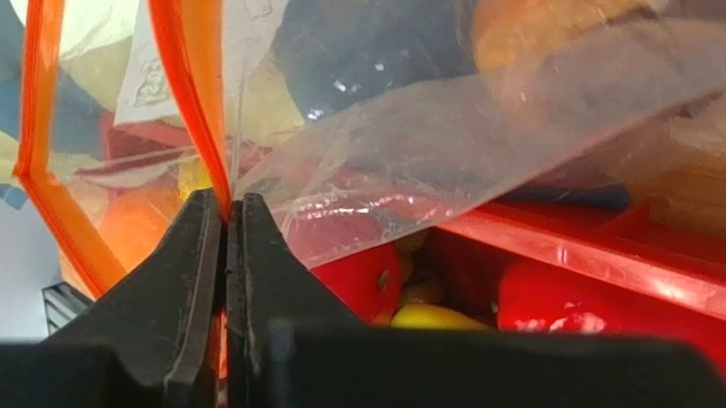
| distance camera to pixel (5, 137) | 581 millimetres. |
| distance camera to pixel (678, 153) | 334 millimetres. |
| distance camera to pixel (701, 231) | 341 millimetres. |
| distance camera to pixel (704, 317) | 293 millimetres. |
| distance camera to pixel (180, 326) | 79 millimetres. |
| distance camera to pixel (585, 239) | 290 millimetres. |
